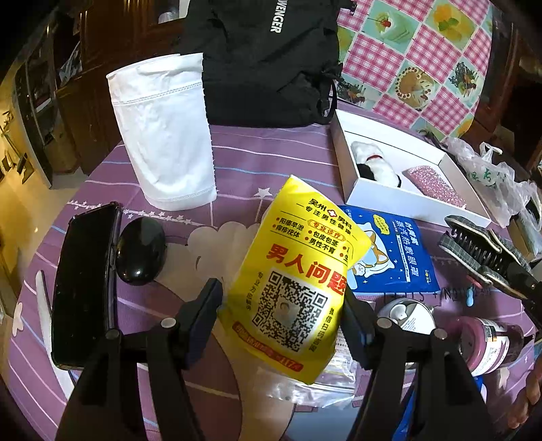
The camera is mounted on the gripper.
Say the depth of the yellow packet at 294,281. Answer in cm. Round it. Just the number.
9

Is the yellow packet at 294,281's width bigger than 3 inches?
no

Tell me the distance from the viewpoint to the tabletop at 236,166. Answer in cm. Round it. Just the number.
23

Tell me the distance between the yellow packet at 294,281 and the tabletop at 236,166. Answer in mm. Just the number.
178

